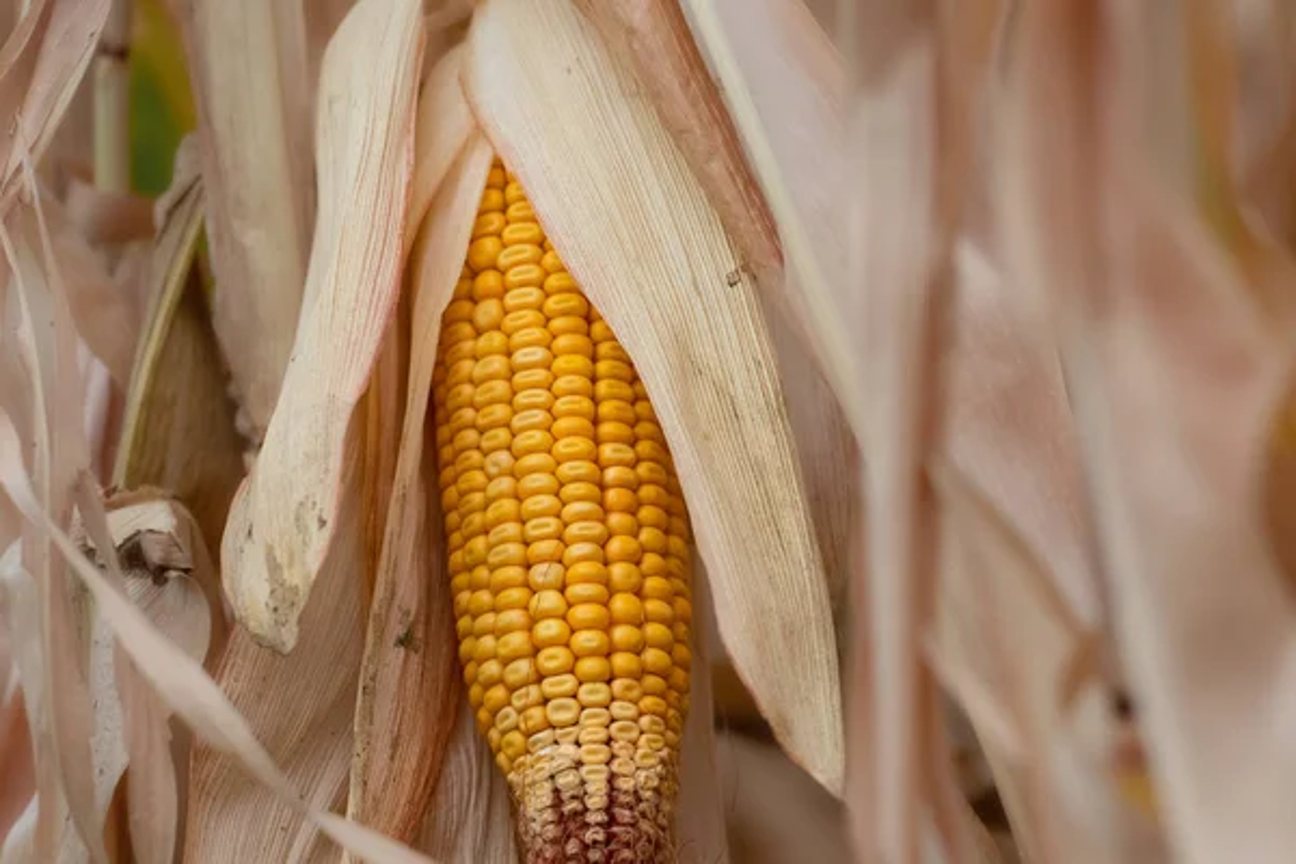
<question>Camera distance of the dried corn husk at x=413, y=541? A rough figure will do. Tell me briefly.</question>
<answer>That's 43 cm.</answer>
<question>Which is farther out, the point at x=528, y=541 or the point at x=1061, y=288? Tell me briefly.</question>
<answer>It's the point at x=528, y=541.</answer>
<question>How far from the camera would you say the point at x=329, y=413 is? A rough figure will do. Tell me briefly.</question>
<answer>Somewhere near 41 cm.</answer>
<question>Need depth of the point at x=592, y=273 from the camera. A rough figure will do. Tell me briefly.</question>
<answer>Depth: 42 cm.</answer>
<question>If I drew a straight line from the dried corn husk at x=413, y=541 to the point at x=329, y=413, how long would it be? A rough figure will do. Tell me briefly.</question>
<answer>Straight line: 4 cm.</answer>
